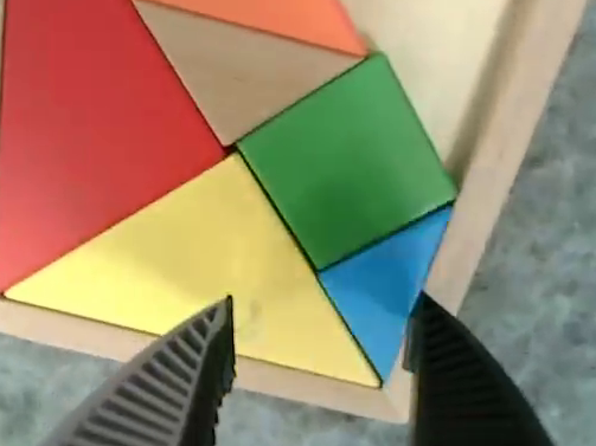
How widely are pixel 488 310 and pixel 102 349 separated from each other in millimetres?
93

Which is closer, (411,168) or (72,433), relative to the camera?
(72,433)

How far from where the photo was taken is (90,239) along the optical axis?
114mm

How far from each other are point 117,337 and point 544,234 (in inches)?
3.97

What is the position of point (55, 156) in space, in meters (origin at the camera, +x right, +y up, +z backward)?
(-0.049, 0.013, -0.107)

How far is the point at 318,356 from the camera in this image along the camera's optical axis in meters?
0.124

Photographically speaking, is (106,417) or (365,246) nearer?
(106,417)

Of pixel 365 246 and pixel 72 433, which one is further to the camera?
pixel 365 246

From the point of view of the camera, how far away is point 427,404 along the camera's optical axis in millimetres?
90

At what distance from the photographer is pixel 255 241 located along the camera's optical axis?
11.4cm

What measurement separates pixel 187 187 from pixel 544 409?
114 millimetres

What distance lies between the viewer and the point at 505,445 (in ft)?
0.266

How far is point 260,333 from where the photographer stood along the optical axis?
12.3 centimetres

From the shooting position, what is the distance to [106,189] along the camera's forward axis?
4.34 inches

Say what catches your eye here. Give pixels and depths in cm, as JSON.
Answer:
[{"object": "green square", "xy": [347, 157], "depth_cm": 10.8}, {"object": "blue triangle", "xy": [386, 290], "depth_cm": 11.8}, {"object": "tray", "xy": [514, 110], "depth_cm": 10.4}]

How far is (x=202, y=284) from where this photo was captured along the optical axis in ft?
0.388

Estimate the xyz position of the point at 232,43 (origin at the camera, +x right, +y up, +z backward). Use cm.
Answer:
(-1.2, 3.3, -10.1)

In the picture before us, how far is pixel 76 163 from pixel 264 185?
3.8 cm
